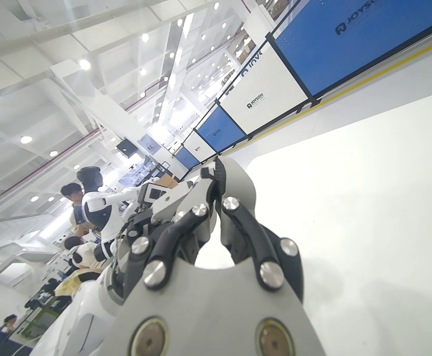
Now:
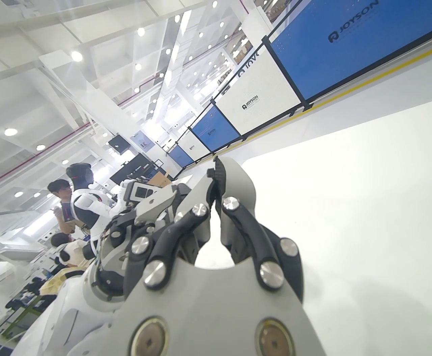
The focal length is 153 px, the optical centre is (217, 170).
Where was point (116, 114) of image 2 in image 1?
[123, 118]
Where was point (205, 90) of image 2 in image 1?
[208, 91]
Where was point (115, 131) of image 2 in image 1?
[122, 135]
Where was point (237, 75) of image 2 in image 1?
[241, 75]
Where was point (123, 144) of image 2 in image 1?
[130, 147]
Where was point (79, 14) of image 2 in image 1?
[86, 24]
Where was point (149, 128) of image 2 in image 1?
[155, 131]
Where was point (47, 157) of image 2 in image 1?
[60, 162]
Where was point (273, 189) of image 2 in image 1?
[283, 186]
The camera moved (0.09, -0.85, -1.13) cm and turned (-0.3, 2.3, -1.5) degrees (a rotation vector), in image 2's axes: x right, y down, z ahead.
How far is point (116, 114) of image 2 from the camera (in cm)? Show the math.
Same point in image 1: (123, 118)
Lens distortion: small
With the camera's turn undone = (123, 118) rotated by (0.3, -2.3, 1.5) degrees = (116, 113)
Disparity in y = 113 - 114 = -1 px, too small to triangulate
Depth ≈ 480.8 cm
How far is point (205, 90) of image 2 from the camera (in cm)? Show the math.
Same point in image 1: (208, 91)
Lens distortion: small
With the camera's turn undone = (208, 91) rotated by (0.3, -2.3, 1.5) degrees = (204, 89)
Disparity in x = 204 - 205 = -1 px, too small to triangulate
Depth ≈ 712.4 cm
